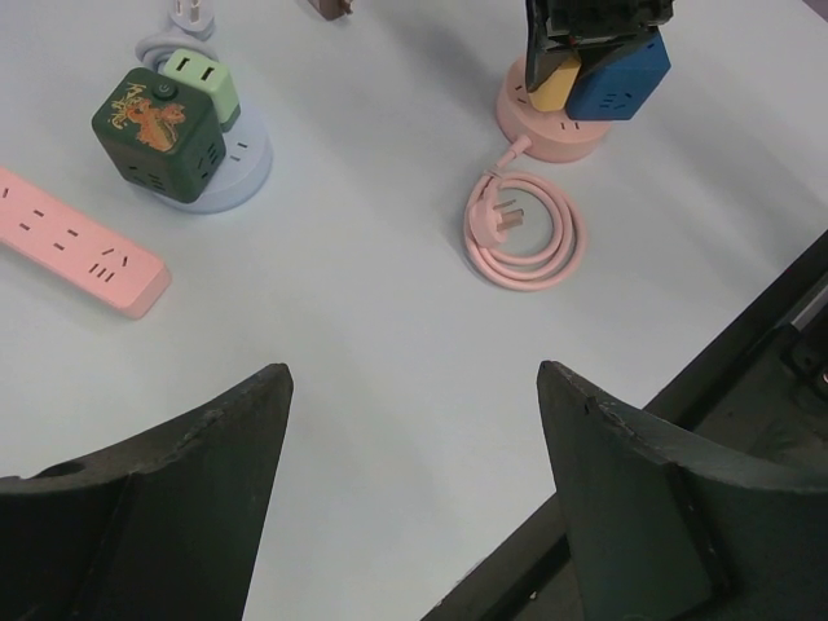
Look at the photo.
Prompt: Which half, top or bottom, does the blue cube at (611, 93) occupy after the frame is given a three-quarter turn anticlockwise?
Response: bottom

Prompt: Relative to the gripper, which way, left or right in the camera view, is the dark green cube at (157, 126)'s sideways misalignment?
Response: left

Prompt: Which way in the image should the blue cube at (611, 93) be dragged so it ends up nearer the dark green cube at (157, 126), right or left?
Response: left

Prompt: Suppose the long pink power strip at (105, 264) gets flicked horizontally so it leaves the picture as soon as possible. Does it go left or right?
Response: left

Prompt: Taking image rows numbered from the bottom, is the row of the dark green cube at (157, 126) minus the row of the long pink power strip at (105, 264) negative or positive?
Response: positive

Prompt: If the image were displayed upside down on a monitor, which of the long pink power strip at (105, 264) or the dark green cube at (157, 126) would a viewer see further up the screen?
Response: the long pink power strip

